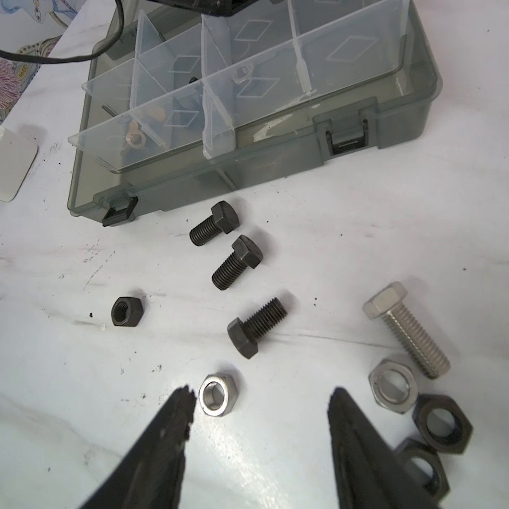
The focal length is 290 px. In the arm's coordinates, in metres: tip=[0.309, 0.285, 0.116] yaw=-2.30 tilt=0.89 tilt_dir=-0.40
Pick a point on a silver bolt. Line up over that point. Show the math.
Silver bolt: at (406, 329)
Spot straight below the gripper: (312, 378)
Offset right in the image: about 0.058 m
Offset up in the image: about 0.025 m
Image right, in the arm's axes = (cos(yaw), sin(yaw)) = (cos(-2.30), sin(-2.30)) = (-0.666, -0.746)
Image up, in the arm's axes = (-sin(yaw), cos(yaw)) = (0.746, -0.666)
Move = offset right * image right + offset up * image up = 0.058 * (-0.666, -0.746) + 0.025 * (0.746, -0.666) = (-0.020, -0.060) m
Goal = tip + move = (0.309, 0.285) + (-0.020, -0.060) = (0.289, 0.225) m
Distance to move = sqrt((-0.020)^2 + (-0.060)^2) = 0.063 m
Lined up to begin with (within 0.02 m)? 0.063 >= 0.02, so no
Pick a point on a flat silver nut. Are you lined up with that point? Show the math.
Flat silver nut: at (390, 385)
Spot straight below the gripper: (312, 378)
Offset right in the image: about 0.046 m
Offset up in the image: about -0.003 m
Image right, in the arm's axes = (cos(yaw), sin(yaw)) = (cos(-2.30), sin(-2.30)) = (-0.666, -0.746)
Image up, in the arm's axes = (-sin(yaw), cos(yaw)) = (0.746, -0.666)
Move = offset right * image right + offset up * image up = 0.046 * (-0.666, -0.746) + (-0.003) * (0.746, -0.666) = (-0.033, -0.032) m
Goal = tip + move = (0.309, 0.285) + (-0.033, -0.032) = (0.276, 0.253) m
Distance to move = sqrt((-0.033)^2 + (-0.032)^2) = 0.046 m
Lined up (within 0.02 m)? 0.046 >= 0.02, so no
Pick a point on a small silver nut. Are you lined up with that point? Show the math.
Small silver nut: at (216, 393)
Spot straight below the gripper: (312, 378)
Offset right in the image: about -0.071 m
Offset up in the image: about -0.012 m
Image right, in the arm's axes = (cos(yaw), sin(yaw)) = (cos(-2.30), sin(-2.30)) = (-0.666, -0.746)
Image up, in the arm's axes = (-sin(yaw), cos(yaw)) = (0.746, -0.666)
Move = offset right * image right + offset up * image up = -0.071 * (-0.666, -0.746) + (-0.012) * (0.746, -0.666) = (0.038, 0.061) m
Goal = tip + move = (0.309, 0.285) + (0.038, 0.061) = (0.347, 0.346) m
Distance to move = sqrt(0.038^2 + 0.061^2) = 0.072 m
Lined up (within 0.02 m)? 0.072 >= 0.02, so no
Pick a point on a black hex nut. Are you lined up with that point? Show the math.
Black hex nut: at (126, 309)
Spot straight below the gripper: (312, 378)
Offset right in the image: about -0.163 m
Offset up in the image: about 0.049 m
Image right, in the arm's axes = (cos(yaw), sin(yaw)) = (cos(-2.30), sin(-2.30)) = (-0.666, -0.746)
Image up, in the arm's axes = (-sin(yaw), cos(yaw)) = (0.746, -0.666)
Move = offset right * image right + offset up * image up = -0.163 * (-0.666, -0.746) + 0.049 * (0.746, -0.666) = (0.145, 0.089) m
Goal = tip + move = (0.309, 0.285) + (0.145, 0.089) = (0.454, 0.374) m
Distance to move = sqrt(0.145^2 + 0.089^2) = 0.170 m
Lined up (within 0.02 m)? 0.170 >= 0.02, so no
